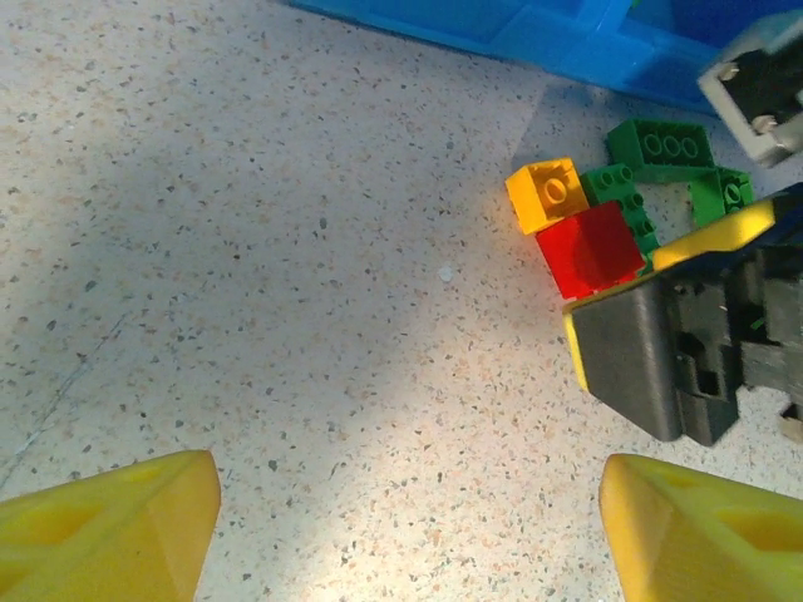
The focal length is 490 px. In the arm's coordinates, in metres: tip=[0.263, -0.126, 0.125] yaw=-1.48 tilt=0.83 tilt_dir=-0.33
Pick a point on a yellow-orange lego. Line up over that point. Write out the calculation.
Yellow-orange lego: pixel (545, 188)
Going straight down, the gripper lands at: (293, 454)
Offset right in the image ≈ 0.114 m
Offset up in the image ≈ 0.129 m
Image right, in the arm's axes = (cos(yaw), sin(yaw)) = (cos(-1.48), sin(-1.48)) = (0.091, -0.996)
Image up, in the arm's axes = (-sin(yaw), cos(yaw)) = (0.996, 0.091)
Move = offset right · image right + offset up · image up = 0.114 · (0.091, -0.996) + 0.129 · (0.996, 0.091) = (0.139, -0.102) m
Goal = tip + move = (0.263, -0.126) + (0.139, -0.102) = (0.402, -0.228) m
Distance to move = √(0.139² + (-0.102)²) = 0.172 m
Lined up before the move (within 0.02 m)? 0.172 ≥ 0.02, so no
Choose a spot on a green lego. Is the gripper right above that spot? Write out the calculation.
Green lego: pixel (665, 151)
Going straight down, the gripper lands at: (293, 454)
Offset right in the image ≈ 0.205 m
Offset up in the image ≈ 0.173 m
Image right, in the arm's axes = (cos(yaw), sin(yaw)) = (cos(-1.48), sin(-1.48)) = (0.091, -0.996)
Image up, in the arm's axes = (-sin(yaw), cos(yaw)) = (0.996, 0.091)
Move = offset right · image right + offset up · image up = 0.205 · (0.091, -0.996) + 0.173 · (0.996, 0.091) = (0.191, -0.188) m
Goal = tip + move = (0.263, -0.126) + (0.191, -0.188) = (0.454, -0.314) m
Distance to move = √(0.191² + (-0.188)²) = 0.268 m
Lined up (within 0.02 m)? 0.268 ≥ 0.02, so no
